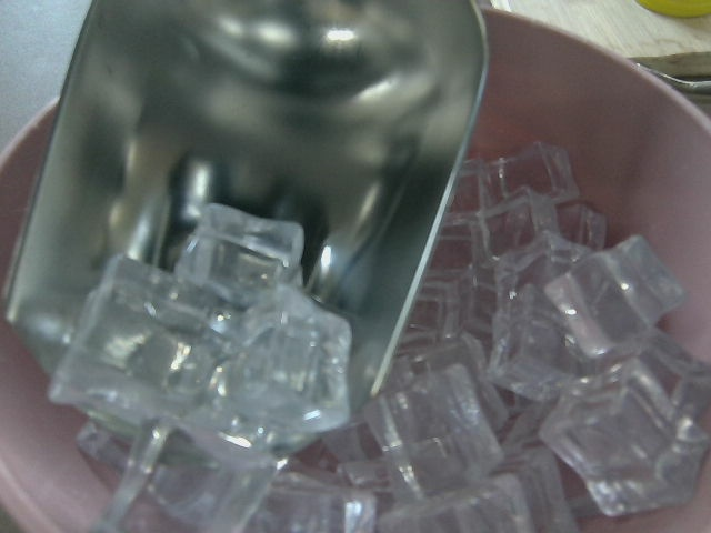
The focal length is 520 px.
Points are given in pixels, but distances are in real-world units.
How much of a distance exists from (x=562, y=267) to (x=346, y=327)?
67 mm

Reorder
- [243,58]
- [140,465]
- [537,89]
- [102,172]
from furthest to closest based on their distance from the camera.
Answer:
1. [537,89]
2. [243,58]
3. [102,172]
4. [140,465]

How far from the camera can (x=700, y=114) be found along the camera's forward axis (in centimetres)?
14.8

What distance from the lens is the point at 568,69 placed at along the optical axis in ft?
0.584

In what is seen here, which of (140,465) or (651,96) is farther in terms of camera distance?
(651,96)

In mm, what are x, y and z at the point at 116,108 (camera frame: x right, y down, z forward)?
(-59, -40, 128)

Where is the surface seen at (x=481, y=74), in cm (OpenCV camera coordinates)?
(3.2, -4.9, 13.0)

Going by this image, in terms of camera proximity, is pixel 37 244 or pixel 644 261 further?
pixel 644 261

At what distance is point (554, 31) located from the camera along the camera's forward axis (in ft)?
0.579

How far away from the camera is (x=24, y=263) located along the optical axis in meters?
0.104

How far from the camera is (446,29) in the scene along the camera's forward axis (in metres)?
0.138

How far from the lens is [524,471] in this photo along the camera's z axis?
0.113m

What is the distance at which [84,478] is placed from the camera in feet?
0.360

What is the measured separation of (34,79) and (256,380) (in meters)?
0.333

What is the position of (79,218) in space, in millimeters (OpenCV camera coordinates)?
(-61, -11, 115)

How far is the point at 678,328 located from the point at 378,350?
0.089 meters

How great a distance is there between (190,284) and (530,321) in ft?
0.282

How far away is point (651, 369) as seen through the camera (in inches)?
4.61

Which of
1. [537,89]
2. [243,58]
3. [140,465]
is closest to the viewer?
[140,465]

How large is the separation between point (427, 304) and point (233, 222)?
7.8 cm

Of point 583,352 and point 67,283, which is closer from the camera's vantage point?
point 67,283

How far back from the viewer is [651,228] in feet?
0.535

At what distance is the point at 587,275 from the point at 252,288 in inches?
3.36
